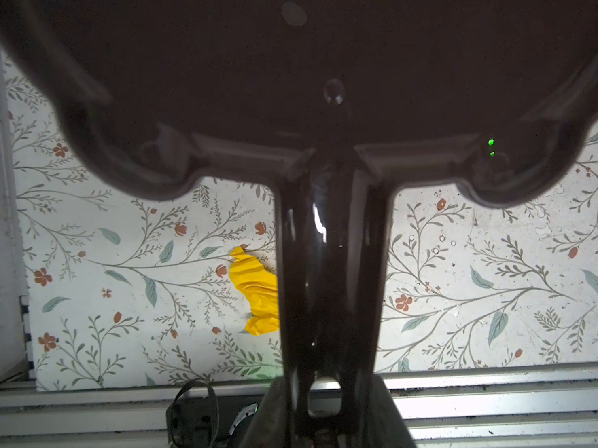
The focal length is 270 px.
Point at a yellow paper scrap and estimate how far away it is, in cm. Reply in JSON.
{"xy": [255, 289], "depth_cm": 26.0}
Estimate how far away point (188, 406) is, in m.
0.277
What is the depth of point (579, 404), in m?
0.268
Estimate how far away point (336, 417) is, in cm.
7.8
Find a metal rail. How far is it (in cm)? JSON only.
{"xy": [550, 398], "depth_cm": 26.8}
